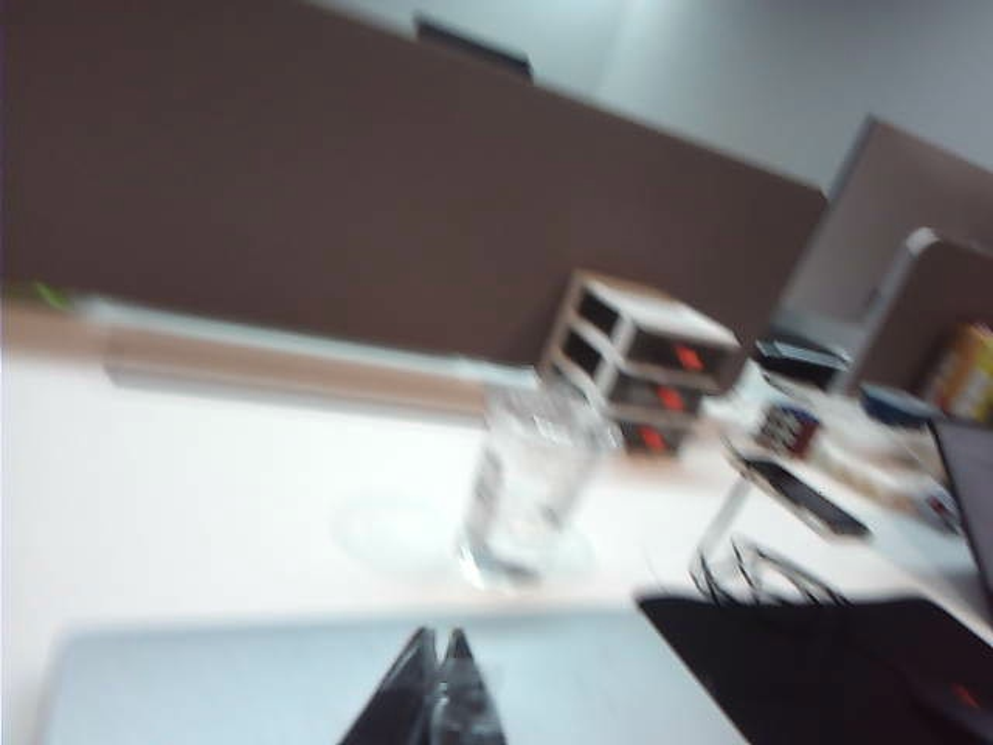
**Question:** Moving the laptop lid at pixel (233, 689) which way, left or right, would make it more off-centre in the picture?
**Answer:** left

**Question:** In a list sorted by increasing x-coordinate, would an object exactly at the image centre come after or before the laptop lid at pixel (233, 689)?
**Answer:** after

